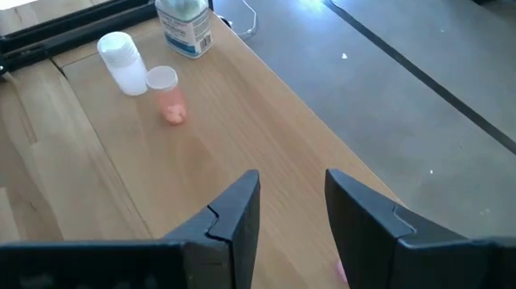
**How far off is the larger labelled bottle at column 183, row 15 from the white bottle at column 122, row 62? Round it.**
8 centimetres.

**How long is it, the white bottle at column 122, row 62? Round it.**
7 centimetres.

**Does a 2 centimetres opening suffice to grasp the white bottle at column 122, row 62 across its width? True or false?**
False.

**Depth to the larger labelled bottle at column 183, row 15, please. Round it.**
30 centimetres.

